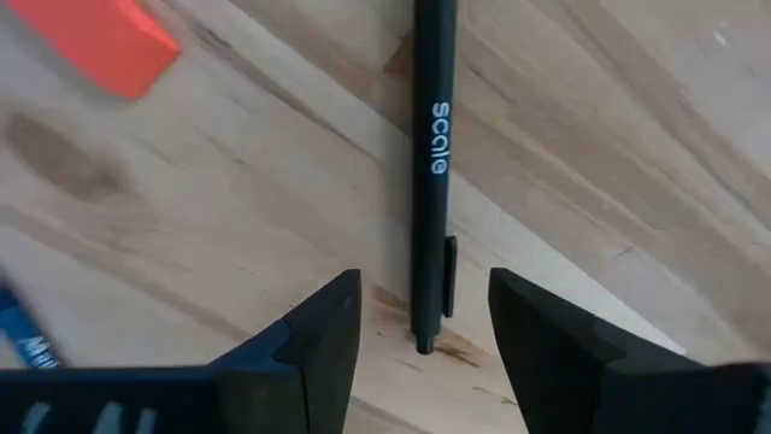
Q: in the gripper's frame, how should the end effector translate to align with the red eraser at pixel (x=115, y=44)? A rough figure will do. 0.08 m left, 0.06 m up.
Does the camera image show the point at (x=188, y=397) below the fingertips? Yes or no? Yes.
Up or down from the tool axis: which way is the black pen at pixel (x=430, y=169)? Up.
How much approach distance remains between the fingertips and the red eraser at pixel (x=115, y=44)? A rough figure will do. About 0.01 m.
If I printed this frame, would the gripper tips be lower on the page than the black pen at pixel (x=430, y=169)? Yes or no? Yes.
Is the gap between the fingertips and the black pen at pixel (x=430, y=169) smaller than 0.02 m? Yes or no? No.
